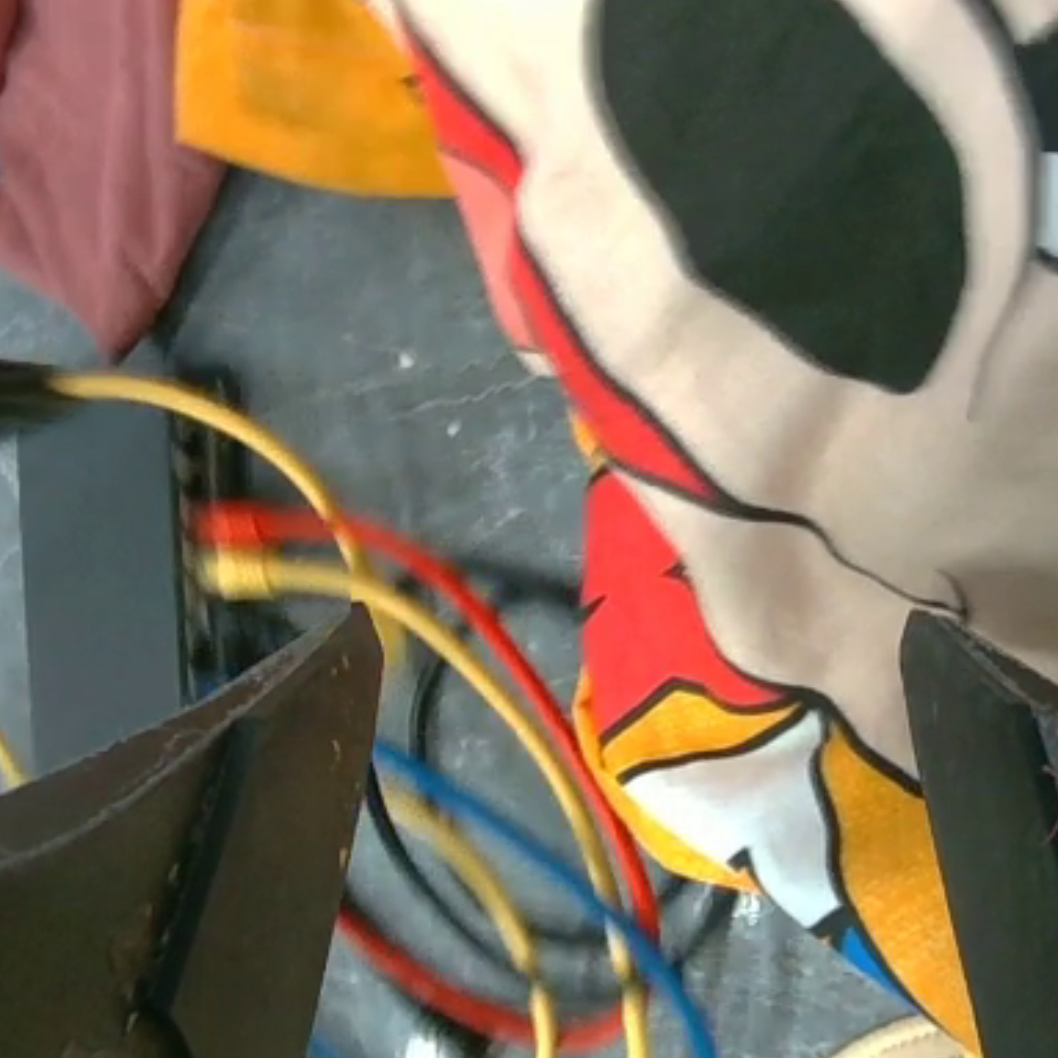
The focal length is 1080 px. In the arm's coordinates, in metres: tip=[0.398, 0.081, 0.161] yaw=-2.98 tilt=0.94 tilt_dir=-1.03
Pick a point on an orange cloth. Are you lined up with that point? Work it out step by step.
Orange cloth: pixel (294, 87)
Where the gripper would land if lowered straight down: (738, 609)
Error right in the image ≈ -0.166 m
Error up in the image ≈ 0.136 m
Image right, in the arm's axes = (cos(yaw), sin(yaw)) = (cos(-2.98), sin(-2.98)) = (-0.987, -0.161)
Image up, in the arm's axes = (-sin(yaw), cos(yaw)) = (0.161, -0.987)
Move = error right × image right + error up × image up = -0.166 × (-0.987, -0.161) + 0.136 × (0.161, -0.987) = (0.186, -0.108) m
Target = tip + move = (0.398, 0.081) + (0.186, -0.108) = (0.584, -0.027) m
Distance to move = √(0.186² + (-0.108)²) = 0.215 m
Lined up (within 0.02 m)? 0.215 ≥ 0.02, so no
